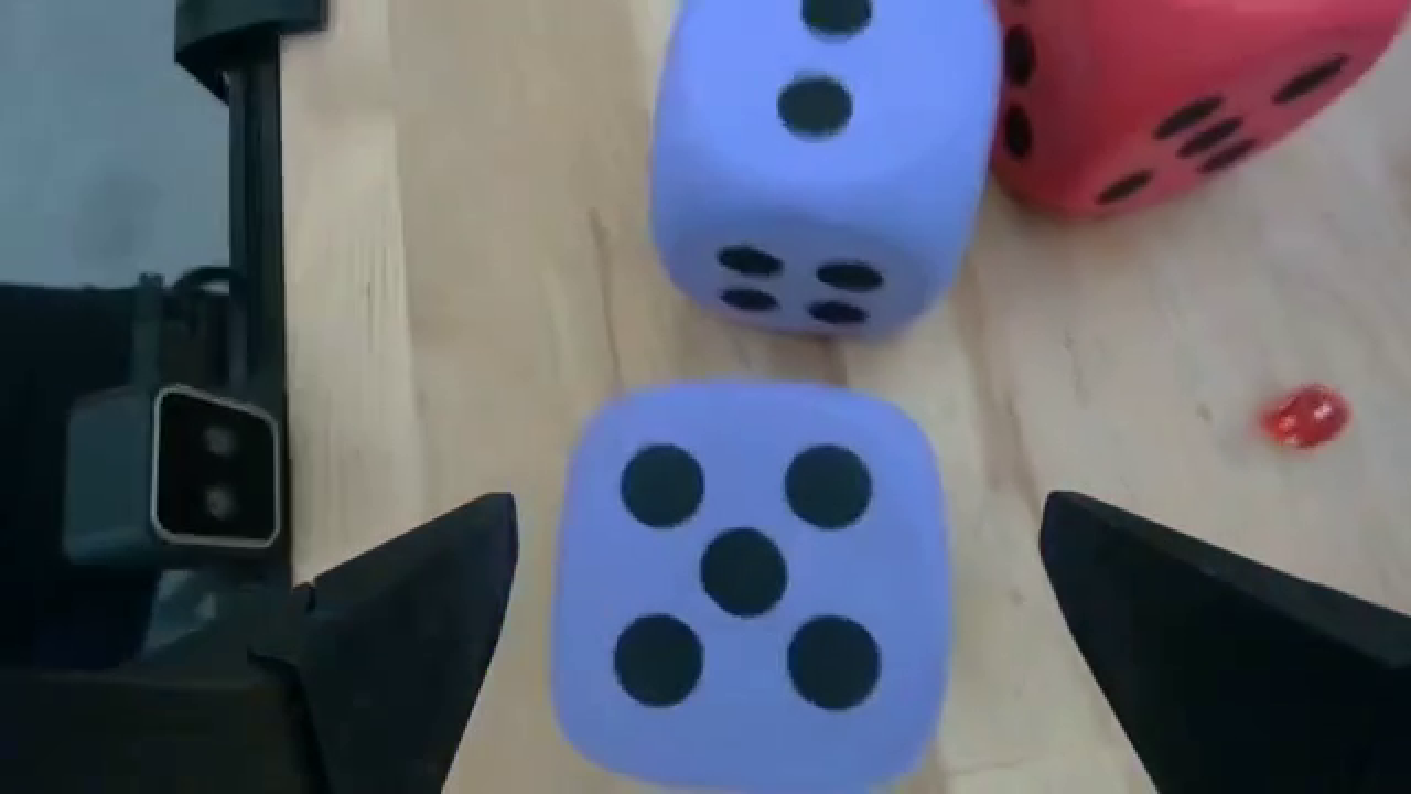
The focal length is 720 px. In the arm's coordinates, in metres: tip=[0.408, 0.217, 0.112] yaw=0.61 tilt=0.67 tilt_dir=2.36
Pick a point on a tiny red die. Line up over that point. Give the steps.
Tiny red die: pixel (1304, 415)
Where the gripper would land: (785, 545)
Error right in the image ≈ 0.145 m
Error up in the image ≈ 0.043 m
Image right, in the arm's axes = (cos(yaw), sin(yaw)) = (cos(0.61), sin(0.61)) = (0.820, 0.573)
Image up, in the arm's axes = (-sin(yaw), cos(yaw)) = (-0.573, 0.820)
Move = error right * image right + error up * image up = 0.145 * (0.820, 0.573) + 0.043 * (-0.573, 0.820) = (0.094, 0.118) m
Target = tip + move = (0.408, 0.217) + (0.094, 0.118) = (0.502, 0.335) m
Length of the move = sqrt(0.094^2 + 0.118^2) = 0.151 m
Lined up already (within 0.02 m)? 0.151 >= 0.02, so no
